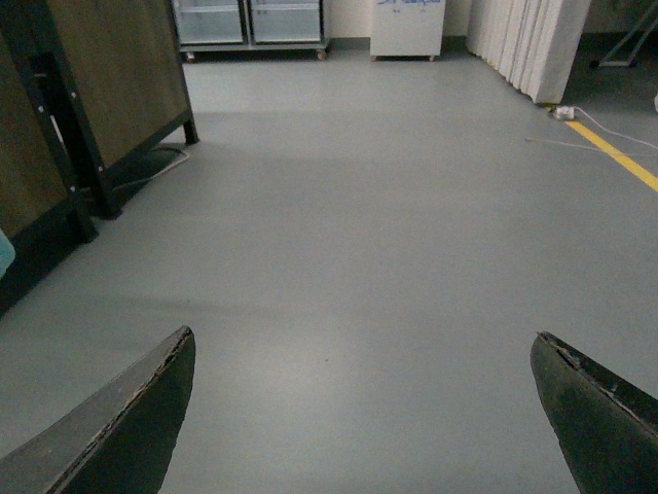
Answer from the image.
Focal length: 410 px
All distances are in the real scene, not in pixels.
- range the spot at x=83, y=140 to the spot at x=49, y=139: 10 centimetres
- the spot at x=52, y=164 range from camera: 102 centimetres
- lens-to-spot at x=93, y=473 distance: 6 centimetres
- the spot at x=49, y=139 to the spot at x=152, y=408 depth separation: 93 centimetres
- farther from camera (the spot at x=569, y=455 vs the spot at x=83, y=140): The spot at x=83, y=140
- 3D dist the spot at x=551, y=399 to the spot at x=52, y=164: 122 centimetres
